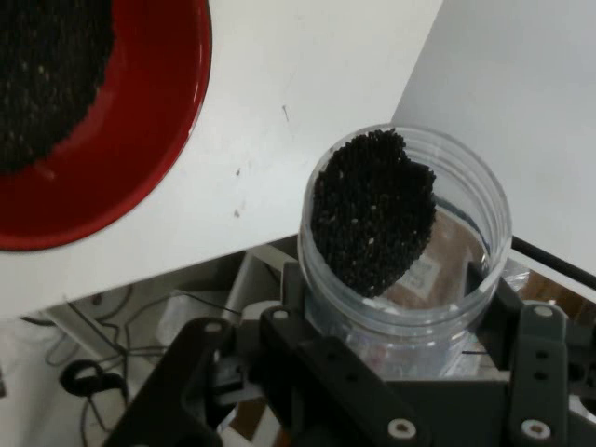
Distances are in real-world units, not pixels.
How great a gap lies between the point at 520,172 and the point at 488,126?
0.10 meters

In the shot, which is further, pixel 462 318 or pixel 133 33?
pixel 133 33

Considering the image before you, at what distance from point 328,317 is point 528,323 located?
0.05 m

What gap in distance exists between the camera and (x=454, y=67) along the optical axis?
38.59 inches

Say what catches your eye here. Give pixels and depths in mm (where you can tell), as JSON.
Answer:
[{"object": "jar", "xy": [466, 200]}, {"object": "bowl", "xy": [140, 139], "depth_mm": 308}, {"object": "grains", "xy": [372, 210], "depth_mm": 183}]

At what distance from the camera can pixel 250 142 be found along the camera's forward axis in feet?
1.57

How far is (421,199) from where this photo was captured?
0.19 meters

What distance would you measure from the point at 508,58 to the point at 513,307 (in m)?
0.85

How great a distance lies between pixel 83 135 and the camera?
30.7 cm

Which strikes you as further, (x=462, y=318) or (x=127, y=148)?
(x=127, y=148)

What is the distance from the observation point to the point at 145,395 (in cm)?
11.2

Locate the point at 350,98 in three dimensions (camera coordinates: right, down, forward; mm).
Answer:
(55, -132, 597)

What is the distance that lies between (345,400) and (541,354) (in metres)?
0.05

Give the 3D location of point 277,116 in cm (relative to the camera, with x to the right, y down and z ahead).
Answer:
(-1.9, -9.3, 49.5)

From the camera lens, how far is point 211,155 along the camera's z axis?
0.44 m

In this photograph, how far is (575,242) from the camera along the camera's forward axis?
0.95 m

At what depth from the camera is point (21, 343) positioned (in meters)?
1.17

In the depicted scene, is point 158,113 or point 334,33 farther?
point 334,33
